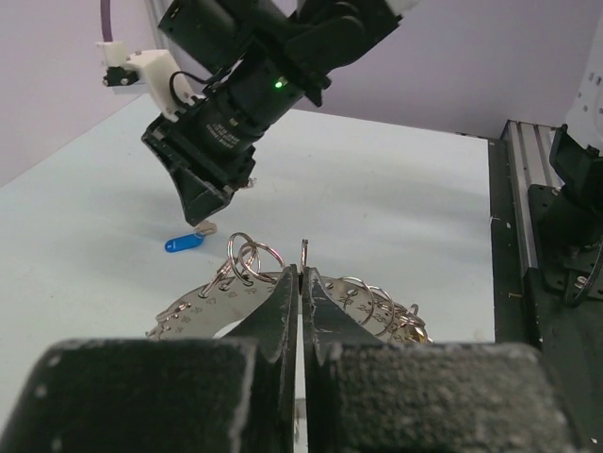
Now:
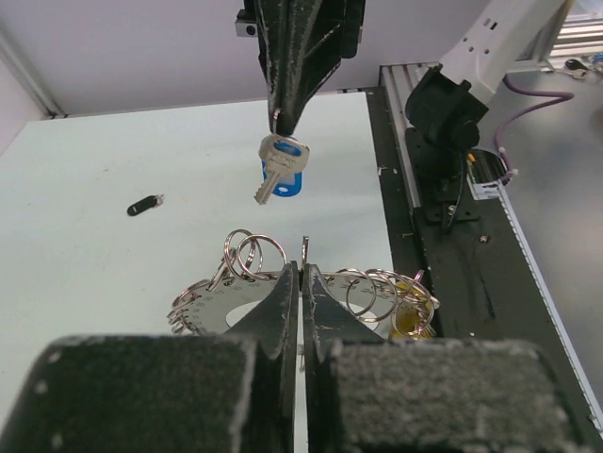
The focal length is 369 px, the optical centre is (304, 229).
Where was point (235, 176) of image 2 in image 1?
[332, 181]
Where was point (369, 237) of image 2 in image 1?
[470, 283]
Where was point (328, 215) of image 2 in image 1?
[425, 247]
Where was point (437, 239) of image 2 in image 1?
[556, 310]
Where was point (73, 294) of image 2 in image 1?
[140, 245]
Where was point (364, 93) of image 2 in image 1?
[486, 141]
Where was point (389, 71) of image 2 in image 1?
[517, 127]
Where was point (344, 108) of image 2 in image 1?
[461, 148]
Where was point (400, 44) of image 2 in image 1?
[538, 103]
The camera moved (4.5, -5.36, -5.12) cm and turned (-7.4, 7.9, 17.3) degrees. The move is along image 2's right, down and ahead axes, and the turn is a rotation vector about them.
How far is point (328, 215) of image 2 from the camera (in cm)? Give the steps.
Match in image 1: (425, 247)
Lens distortion: small
With the camera's turn undone = (425, 247) rotated by (7.4, -7.9, -17.3) degrees = (365, 172)
Shift in y = 172 - 215 = -43 px
Pixels from centre = 172 - 229 = -57 px
Depth = (focal length * move down - pixels from centre * move ahead) / shift = (369 * (-5.36) - (-57) * (-5.12)) / (-43) = (-1977.84 - 291.84) / (-43) = -2269.68 / (-43) = 52.8 cm
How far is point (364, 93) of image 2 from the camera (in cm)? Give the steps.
Match in image 1: (486, 141)
Lens distortion: small
With the camera's turn undone = (486, 141) rotated by (7.4, -7.9, -17.3) degrees = (394, 52)
Shift in y = 52 - 93 = -41 px
Pixels from centre = 52 - 229 = -177 px
Depth = (focal length * move down - pixels from centre * move ahead) / shift = (369 * (-5.36) - (-177) * (-5.12)) / (-41) = (-1977.84 - 906.24) / (-41) = -2884.08 / (-41) = 70.3 cm
